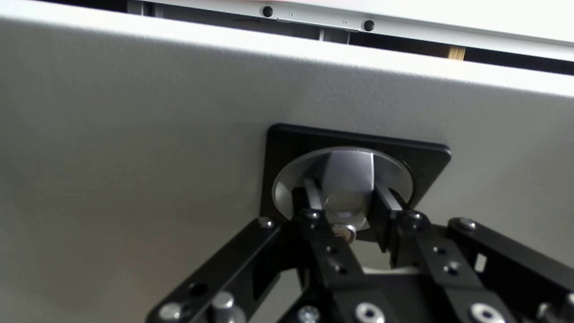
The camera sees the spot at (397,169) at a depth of 16 centimeters.
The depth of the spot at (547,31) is 47 centimeters.
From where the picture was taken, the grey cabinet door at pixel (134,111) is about 15 centimeters away.
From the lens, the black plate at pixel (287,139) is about 15 centimeters away.
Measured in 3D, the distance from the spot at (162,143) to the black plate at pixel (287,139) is 7 centimeters.
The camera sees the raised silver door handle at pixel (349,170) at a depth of 16 centimeters.
